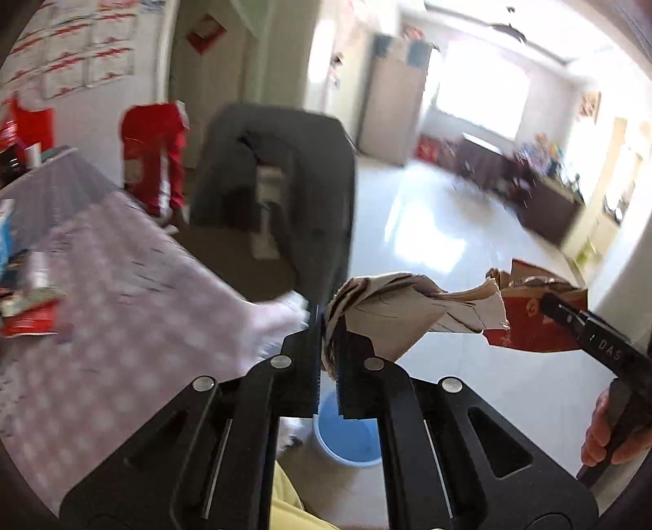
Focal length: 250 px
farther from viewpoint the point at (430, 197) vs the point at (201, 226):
point at (430, 197)
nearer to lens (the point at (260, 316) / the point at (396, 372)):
point at (396, 372)
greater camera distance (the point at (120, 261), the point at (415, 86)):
point at (415, 86)
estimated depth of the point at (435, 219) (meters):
2.040
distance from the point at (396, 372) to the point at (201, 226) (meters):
0.823
